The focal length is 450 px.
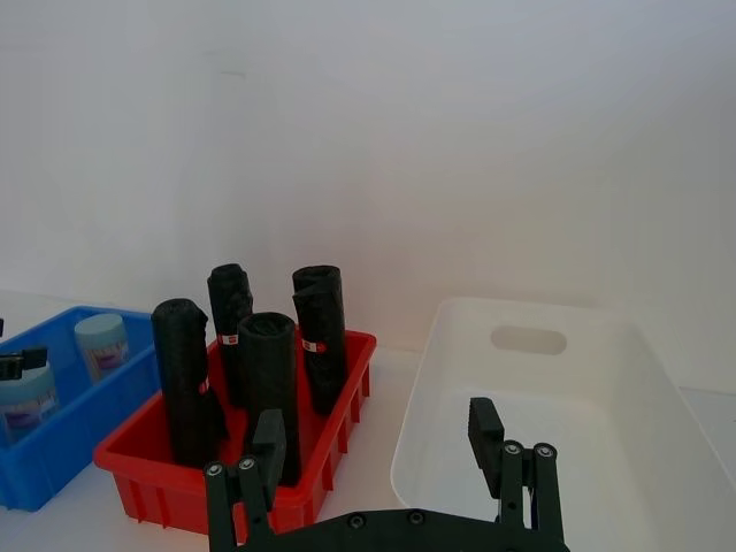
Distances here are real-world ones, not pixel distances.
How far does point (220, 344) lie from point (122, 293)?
350 millimetres

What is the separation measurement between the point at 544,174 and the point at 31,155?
28.32 inches

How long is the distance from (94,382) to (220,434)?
197mm

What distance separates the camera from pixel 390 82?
49.9 centimetres

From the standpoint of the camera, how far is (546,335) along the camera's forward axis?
1.602 feet

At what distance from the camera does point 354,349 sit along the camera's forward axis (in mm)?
516

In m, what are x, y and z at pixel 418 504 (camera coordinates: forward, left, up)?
(0.382, -0.043, -0.193)

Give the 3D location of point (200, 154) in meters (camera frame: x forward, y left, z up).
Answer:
(0.596, 0.219, 0.161)

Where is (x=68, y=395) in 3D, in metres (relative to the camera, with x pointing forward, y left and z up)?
(0.531, 0.353, -0.140)

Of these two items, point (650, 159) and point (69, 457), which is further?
point (650, 159)

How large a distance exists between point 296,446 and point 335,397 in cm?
9.7

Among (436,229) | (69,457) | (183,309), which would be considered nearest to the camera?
(183,309)

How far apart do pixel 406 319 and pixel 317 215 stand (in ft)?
0.59

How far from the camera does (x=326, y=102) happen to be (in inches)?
20.74

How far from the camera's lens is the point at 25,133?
657mm

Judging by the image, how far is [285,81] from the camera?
0.53 metres

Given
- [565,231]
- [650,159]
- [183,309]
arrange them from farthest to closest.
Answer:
[565,231], [650,159], [183,309]

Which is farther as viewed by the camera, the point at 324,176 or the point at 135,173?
the point at 135,173

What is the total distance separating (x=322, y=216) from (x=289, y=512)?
35.8cm

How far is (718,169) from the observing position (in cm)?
44.2

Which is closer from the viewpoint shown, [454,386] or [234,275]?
[234,275]

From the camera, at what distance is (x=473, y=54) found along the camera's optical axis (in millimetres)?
466

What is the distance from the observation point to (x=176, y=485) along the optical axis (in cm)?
32.8
